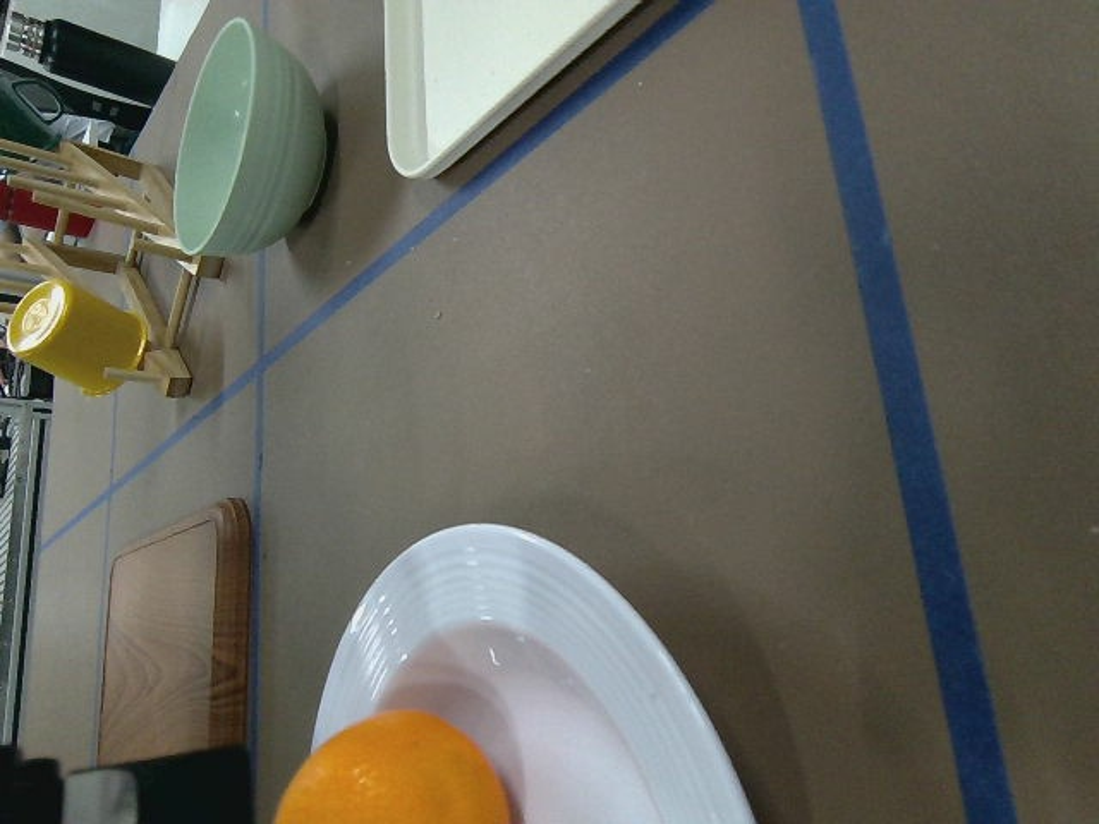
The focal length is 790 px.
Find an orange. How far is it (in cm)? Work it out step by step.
Location: (399, 768)
Endpoints: (301, 766), (491, 766)
Size in pixels = 491 - 301 = 190 px
Physical size ≈ 6.0 cm
Depth = focal length * physical size / size in pixels = 790 * 6.0 / 190 = 24.9 cm
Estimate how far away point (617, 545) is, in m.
0.247
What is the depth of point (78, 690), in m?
0.802
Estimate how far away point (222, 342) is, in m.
0.576
